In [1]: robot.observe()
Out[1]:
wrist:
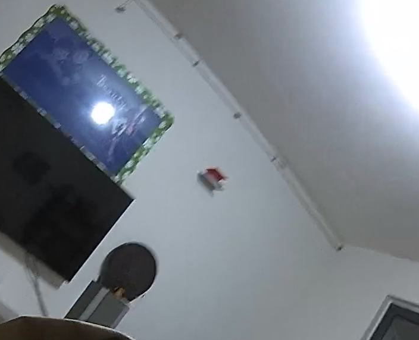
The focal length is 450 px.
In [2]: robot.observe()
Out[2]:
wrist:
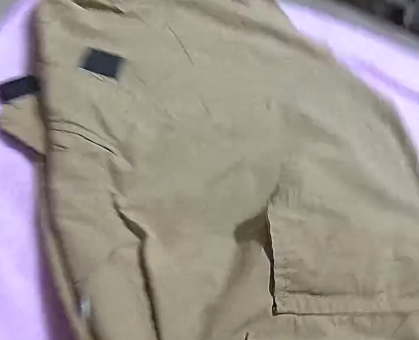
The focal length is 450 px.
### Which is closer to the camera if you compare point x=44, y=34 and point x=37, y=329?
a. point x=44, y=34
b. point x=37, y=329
b

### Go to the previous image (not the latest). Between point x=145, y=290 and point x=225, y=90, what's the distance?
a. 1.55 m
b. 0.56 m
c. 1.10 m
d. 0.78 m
a

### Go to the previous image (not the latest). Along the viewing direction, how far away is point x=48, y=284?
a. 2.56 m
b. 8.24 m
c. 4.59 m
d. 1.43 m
a

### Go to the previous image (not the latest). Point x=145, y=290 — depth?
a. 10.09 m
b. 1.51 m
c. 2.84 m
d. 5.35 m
c

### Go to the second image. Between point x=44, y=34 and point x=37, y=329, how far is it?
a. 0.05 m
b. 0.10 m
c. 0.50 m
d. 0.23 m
d

